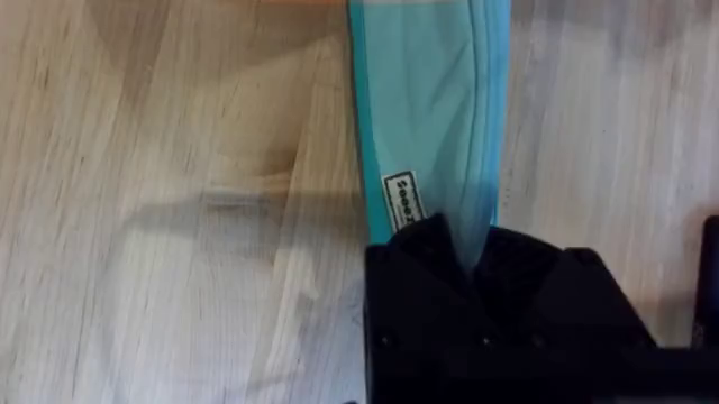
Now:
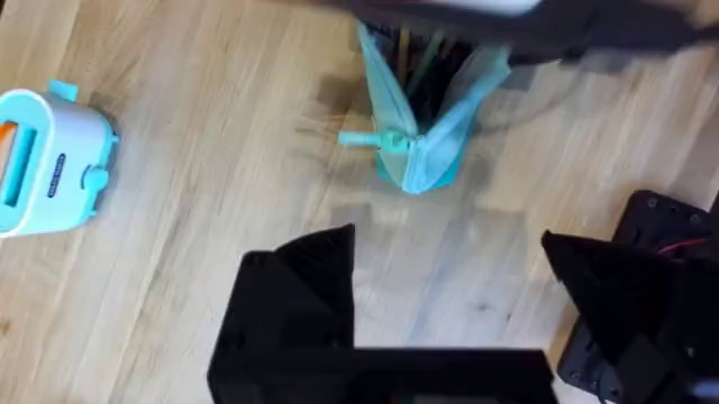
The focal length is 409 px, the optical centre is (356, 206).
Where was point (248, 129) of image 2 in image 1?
[114, 223]
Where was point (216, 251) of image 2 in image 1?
out of view
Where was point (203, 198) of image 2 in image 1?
[32, 371]
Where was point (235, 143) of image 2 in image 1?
[89, 252]
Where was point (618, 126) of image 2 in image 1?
[666, 138]
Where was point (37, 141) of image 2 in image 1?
out of view
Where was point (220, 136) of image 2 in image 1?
[56, 244]
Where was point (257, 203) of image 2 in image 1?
[150, 357]
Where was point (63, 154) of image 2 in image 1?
out of view
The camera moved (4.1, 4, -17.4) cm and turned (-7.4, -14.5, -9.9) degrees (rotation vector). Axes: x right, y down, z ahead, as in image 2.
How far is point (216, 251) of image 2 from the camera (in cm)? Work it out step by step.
Match in image 1: out of view, so can't triangulate
Estimated depth ≈ 44.1 cm
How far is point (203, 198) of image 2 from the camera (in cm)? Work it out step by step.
Match in image 1: (32, 371)
Lens distortion: small
Without the rotation = (32, 371) rotated by (7.4, 14.5, 9.9) degrees = (167, 254)
Parallax in y = 254 - 198 = 56 px
Pixels from centre = 254 - 206 = 48 px
Depth = (focal length * move down - pixels from centre * move ahead) / parallax = (409 * 4 - 48 * (-17.4)) / 56 = (1636 - (-835.2)) / 56 = 2471.2 / 56 = 44.1 cm
